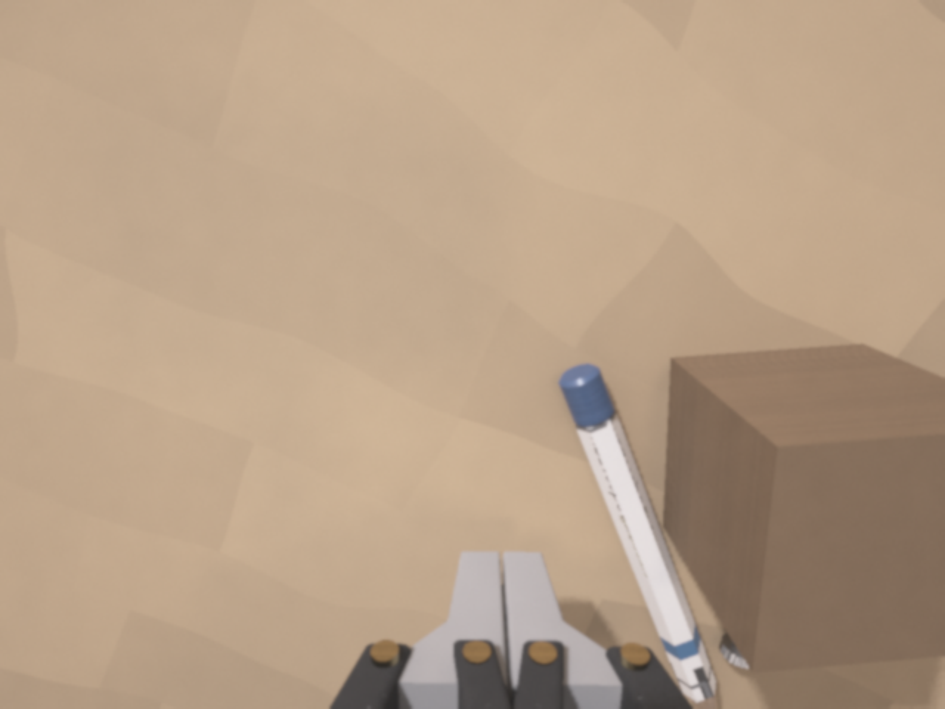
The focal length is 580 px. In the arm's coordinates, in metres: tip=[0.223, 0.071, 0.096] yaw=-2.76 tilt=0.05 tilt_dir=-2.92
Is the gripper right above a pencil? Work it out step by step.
Pencil: pixel (638, 529)
Spot straight below the gripper: (493, 523)
Offset right in the picture ~ 0.035 m
Offset up in the picture ~ 0.003 m
Picture right, in the arm's axes = (cos(yaw), sin(yaw)) = (cos(-2.76), sin(-2.76)) = (-0.928, -0.372)
Picture up, in the arm's axes = (-sin(yaw), cos(yaw)) = (0.372, -0.928)
Move = offset right * picture right + offset up * picture up = 0.035 * (-0.928, -0.372) + 0.003 * (0.372, -0.928) = (-0.031, -0.016) m
New position = tip + move = (0.223, 0.071) + (-0.031, -0.016) = (0.192, 0.055) m
Distance to move = sqrt((-0.031)**2 + (-0.016)**2) = 0.035 m
Lined up (within 0.02 m)? 0.035 >= 0.02, so no
